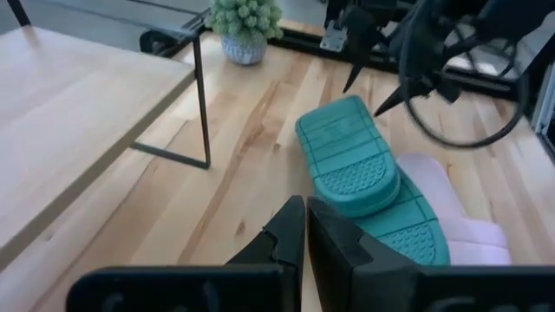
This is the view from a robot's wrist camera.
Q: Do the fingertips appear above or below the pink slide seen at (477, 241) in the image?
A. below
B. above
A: B. above
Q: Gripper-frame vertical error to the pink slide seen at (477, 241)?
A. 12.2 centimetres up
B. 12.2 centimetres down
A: B. 12.2 centimetres down
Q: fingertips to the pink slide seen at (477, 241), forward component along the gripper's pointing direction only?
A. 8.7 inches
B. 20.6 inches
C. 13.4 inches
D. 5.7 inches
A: D. 5.7 inches
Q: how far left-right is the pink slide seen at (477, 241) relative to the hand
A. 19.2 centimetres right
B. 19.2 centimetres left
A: A. 19.2 centimetres right
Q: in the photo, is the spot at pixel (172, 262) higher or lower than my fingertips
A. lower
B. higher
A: A. lower
